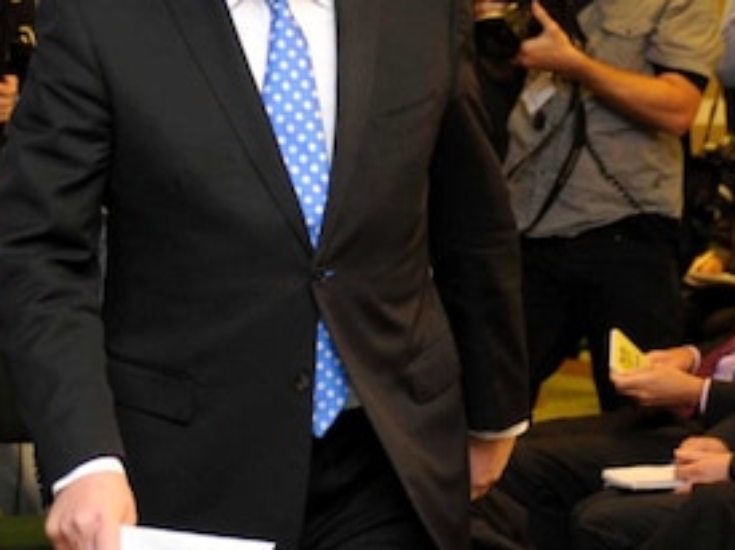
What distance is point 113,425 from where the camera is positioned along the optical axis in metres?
2.61

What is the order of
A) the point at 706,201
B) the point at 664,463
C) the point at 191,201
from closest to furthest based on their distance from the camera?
the point at 191,201
the point at 664,463
the point at 706,201

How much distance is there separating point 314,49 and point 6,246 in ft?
1.31

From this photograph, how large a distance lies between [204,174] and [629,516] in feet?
5.83

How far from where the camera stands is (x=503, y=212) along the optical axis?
9.50ft

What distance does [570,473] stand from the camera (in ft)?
15.3

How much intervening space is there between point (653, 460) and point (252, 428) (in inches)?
84.9

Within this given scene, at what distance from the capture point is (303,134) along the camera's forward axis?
2715mm

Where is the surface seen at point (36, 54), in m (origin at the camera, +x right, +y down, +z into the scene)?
(-0.36, -0.24, 2.77)

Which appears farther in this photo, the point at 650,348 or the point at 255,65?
the point at 650,348

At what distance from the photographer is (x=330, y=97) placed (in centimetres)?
274

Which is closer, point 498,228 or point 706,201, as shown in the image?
point 498,228

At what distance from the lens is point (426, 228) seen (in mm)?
2829

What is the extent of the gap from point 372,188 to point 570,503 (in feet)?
6.71

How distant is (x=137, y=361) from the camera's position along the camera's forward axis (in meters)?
2.72

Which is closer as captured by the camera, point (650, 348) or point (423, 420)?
point (423, 420)

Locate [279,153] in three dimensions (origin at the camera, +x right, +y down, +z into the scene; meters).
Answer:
(-0.09, -0.13, 2.68)

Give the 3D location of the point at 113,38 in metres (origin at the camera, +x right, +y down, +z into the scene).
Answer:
(-0.27, -0.25, 2.70)

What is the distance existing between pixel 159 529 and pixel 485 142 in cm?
59

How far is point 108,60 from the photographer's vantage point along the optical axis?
2.70 meters

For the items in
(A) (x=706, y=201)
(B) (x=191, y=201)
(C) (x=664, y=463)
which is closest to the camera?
(B) (x=191, y=201)

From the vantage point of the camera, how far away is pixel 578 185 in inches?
215

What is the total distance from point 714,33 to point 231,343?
10.4ft
